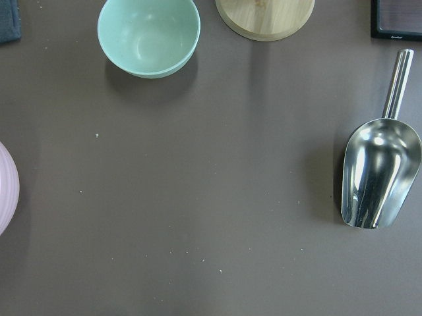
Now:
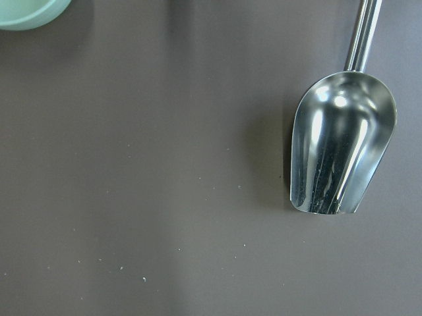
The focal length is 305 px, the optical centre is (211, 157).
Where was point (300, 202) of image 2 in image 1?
[348, 218]
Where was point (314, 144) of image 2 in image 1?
[359, 173]
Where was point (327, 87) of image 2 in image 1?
[368, 130]
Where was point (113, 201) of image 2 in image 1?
[201, 206]
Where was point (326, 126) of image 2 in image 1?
[367, 159]
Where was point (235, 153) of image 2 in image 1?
[295, 176]
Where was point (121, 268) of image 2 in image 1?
[203, 260]
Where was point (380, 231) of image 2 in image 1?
[411, 246]
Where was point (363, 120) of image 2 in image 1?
[397, 155]
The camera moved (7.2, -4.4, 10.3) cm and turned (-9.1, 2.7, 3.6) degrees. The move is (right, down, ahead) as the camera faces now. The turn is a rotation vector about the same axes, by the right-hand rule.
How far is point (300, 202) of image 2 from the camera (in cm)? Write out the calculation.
Same point in image 1: (348, 218)
Lens distortion: small
Corrected for the turn = (348, 218) rotated by (9.1, -2.7, -3.6) degrees = (331, 160)
Shift in y = 160 - 202 = -42 px
Pixels from centre = 160 - 157 = 3 px
Depth = (focal length * move down - pixels from centre * move ahead) / shift = (305 * (-4.4) - 3 * 10.3) / (-42) = (-1342 - 30.9) / (-42) = -1372.9 / (-42) = 32.7 cm
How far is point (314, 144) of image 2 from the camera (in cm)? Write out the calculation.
Same point in image 1: (359, 173)
Lens distortion: small
Corrected for the turn = (359, 173) rotated by (9.1, -2.7, -3.6) degrees = (342, 116)
Shift in x = 342 - 314 = 28 px
Pixels from centre = 342 - 211 = 131 px
Depth = (focal length * move right - pixels from centre * move ahead) / shift = (305 * 7.2 - 131 * 10.3) / 28 = (2196 - 1349.3) / 28 = 846.7 / 28 = 30.2 cm
